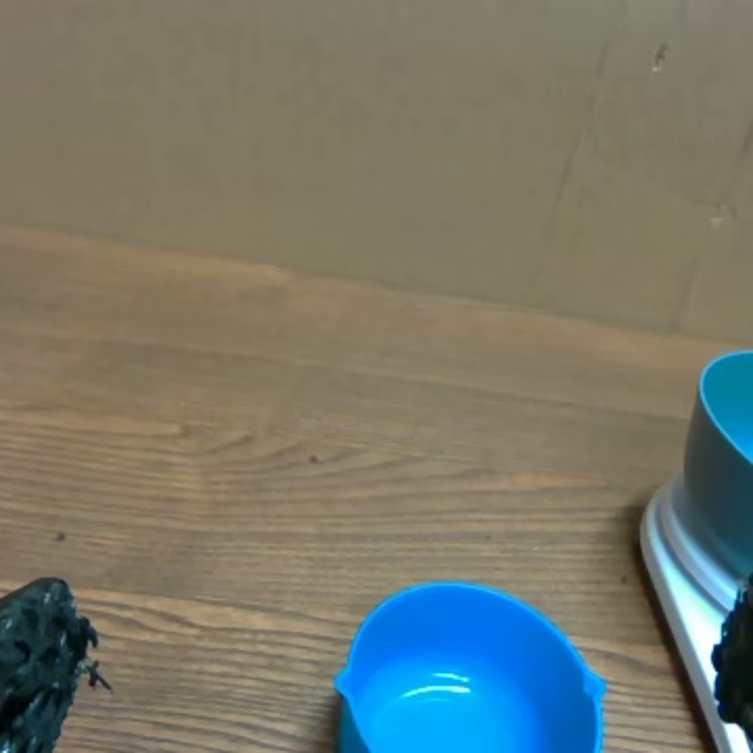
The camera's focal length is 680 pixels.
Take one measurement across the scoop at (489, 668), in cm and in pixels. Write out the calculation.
Actual span ≈ 8.5 cm
Opposite edges: (346, 668), (590, 668)
Span in the image = 590 - 346 = 244 px
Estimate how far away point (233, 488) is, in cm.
34.9
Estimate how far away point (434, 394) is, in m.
0.47
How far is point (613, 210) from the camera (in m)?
0.59
